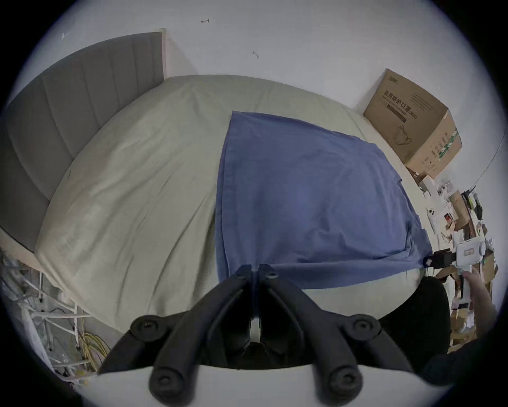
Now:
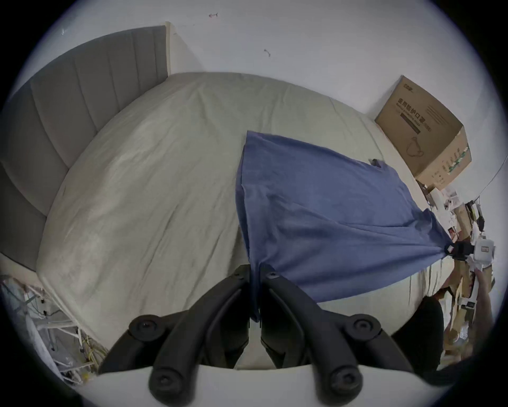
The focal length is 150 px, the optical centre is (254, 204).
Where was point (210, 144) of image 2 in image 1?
[201, 130]
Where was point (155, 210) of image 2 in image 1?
[150, 182]
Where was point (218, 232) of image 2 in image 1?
[204, 196]
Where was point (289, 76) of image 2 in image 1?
[277, 75]
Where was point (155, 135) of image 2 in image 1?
[153, 126]
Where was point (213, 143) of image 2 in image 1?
[203, 130]
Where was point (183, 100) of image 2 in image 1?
[177, 98]
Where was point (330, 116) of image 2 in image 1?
[315, 109]
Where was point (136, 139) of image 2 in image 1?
[135, 130]
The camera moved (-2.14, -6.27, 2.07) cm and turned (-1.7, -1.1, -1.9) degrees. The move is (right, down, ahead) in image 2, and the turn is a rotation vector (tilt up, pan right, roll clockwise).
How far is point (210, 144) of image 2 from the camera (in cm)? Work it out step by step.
Match in image 1: (201, 130)
Lens distortion: too large to triangulate
Depth: about 30.1 cm
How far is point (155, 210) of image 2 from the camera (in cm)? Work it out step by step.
Match in image 1: (150, 182)
Lens distortion: too large to triangulate
Depth: about 20.9 cm
